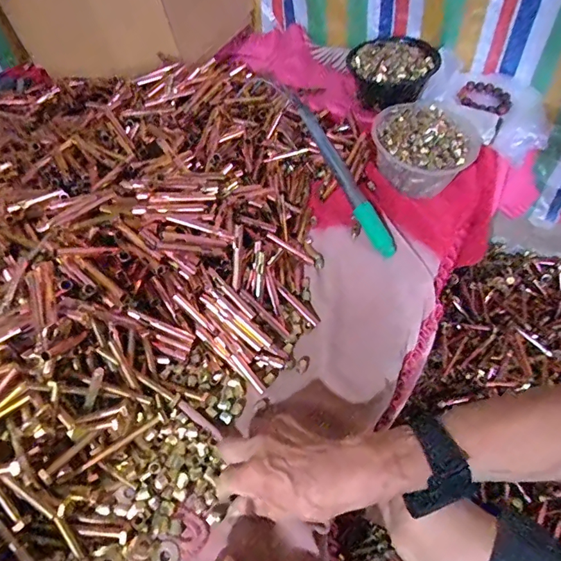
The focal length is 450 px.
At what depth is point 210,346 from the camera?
523 millimetres

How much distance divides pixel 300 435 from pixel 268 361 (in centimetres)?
12.9

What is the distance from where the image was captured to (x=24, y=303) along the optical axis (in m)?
0.477

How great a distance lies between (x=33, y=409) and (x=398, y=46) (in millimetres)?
795

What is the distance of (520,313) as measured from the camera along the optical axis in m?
0.990

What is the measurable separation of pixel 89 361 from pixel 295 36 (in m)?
0.752

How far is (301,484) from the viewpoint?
0.386 metres

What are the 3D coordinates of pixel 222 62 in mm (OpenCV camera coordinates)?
(-114, -428, 875)

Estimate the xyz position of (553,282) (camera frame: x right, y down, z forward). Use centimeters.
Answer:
(63.2, 0.5, 103.1)

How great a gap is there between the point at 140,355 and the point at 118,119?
1.350 ft

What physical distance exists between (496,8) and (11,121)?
897 mm

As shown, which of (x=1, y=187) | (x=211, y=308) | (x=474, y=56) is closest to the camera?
(x=211, y=308)

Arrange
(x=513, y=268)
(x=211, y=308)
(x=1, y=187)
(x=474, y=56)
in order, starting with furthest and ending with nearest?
(x=513, y=268), (x=474, y=56), (x=1, y=187), (x=211, y=308)

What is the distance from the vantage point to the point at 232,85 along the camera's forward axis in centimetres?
77.3

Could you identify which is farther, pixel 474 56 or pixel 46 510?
pixel 474 56

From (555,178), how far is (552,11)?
0.367 m

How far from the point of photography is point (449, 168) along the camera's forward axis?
64.0 cm

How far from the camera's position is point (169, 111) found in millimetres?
713

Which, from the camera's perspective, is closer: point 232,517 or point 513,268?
point 232,517

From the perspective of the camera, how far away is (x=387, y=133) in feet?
2.262

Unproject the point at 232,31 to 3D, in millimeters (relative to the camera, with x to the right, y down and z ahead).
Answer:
(-101, -527, 942)

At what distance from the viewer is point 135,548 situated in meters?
0.415

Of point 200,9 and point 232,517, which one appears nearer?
point 232,517
